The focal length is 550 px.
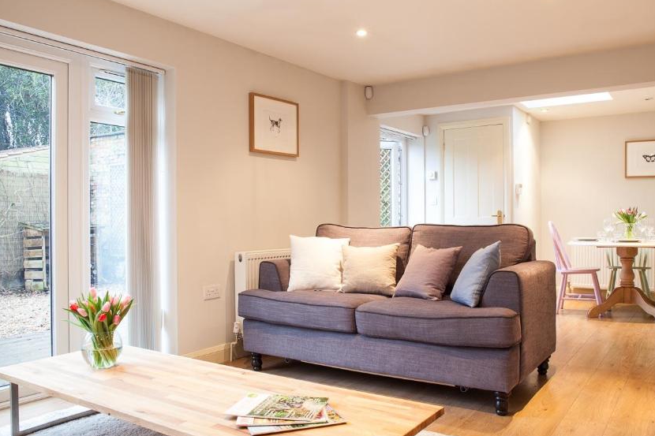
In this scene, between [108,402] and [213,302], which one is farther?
[213,302]

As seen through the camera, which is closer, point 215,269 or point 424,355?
point 424,355

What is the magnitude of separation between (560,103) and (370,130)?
2349 millimetres

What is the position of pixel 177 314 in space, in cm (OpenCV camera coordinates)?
(-101, 65, 368)

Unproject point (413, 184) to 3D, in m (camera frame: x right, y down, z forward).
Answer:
(1.10, -0.42, 6.96)

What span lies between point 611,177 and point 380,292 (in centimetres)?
481

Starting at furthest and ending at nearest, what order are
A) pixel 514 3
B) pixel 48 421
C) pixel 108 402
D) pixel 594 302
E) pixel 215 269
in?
1. pixel 594 302
2. pixel 215 269
3. pixel 514 3
4. pixel 48 421
5. pixel 108 402

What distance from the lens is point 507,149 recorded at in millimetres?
6251

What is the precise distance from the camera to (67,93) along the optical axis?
3261mm

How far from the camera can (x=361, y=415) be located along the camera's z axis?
184cm

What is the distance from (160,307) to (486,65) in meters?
3.31

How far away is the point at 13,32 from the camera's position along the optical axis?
2.97 meters

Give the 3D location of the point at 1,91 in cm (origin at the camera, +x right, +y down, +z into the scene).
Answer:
(-176, -68, 300)

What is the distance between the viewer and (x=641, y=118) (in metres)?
6.75

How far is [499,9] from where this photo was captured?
344 centimetres

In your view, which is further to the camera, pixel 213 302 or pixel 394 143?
pixel 394 143

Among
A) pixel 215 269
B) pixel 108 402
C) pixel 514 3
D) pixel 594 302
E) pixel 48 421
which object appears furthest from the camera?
pixel 594 302

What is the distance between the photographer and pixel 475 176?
6.55 metres

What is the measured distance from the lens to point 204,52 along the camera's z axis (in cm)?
393

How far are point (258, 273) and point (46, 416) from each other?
5.56 feet

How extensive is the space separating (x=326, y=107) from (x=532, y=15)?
2075 mm

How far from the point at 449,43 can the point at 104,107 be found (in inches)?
98.2

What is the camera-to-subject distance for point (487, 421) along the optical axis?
8.81 ft
